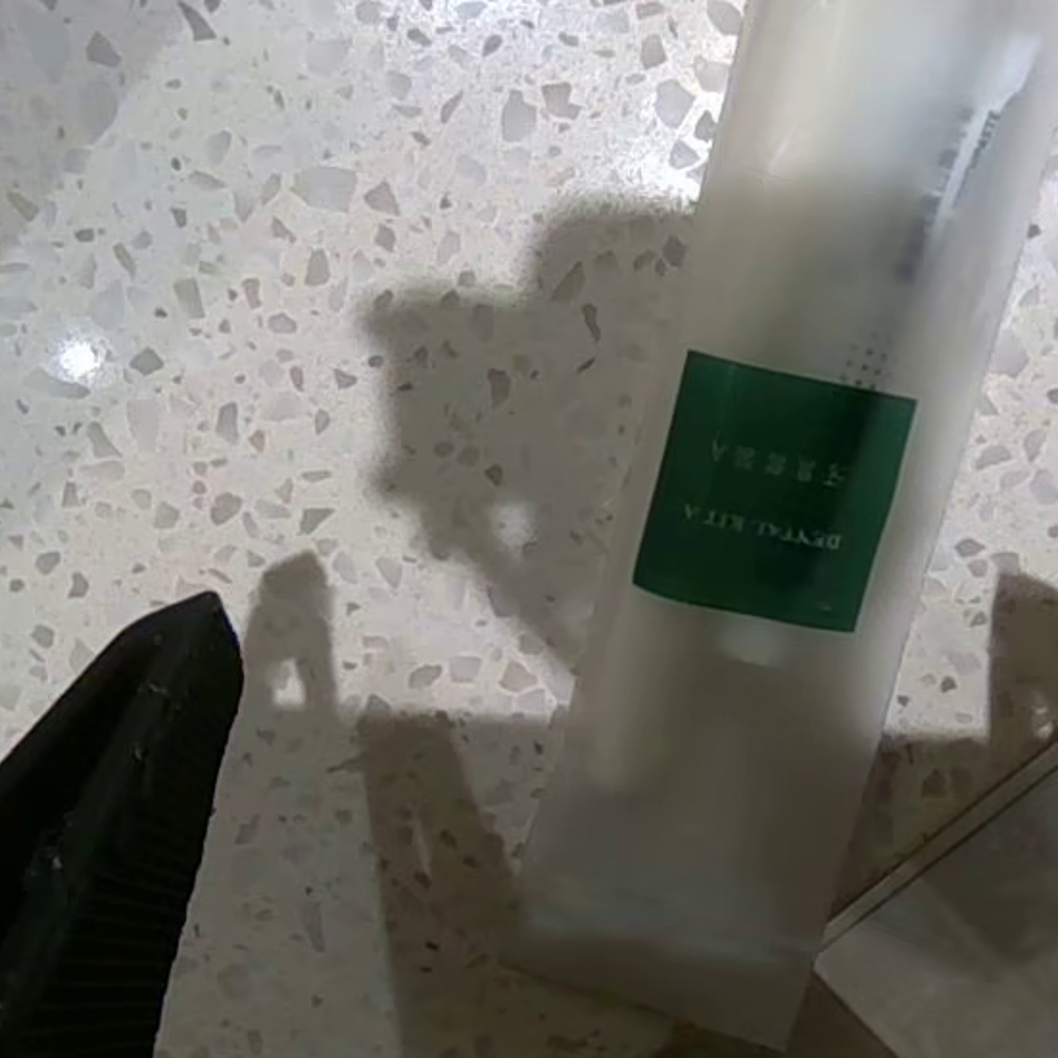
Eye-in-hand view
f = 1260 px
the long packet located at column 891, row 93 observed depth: 14.0 centimetres
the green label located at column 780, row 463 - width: 2.7 centimetres
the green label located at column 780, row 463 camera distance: 14.5 centimetres
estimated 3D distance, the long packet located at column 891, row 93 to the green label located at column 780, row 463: 4.3 centimetres
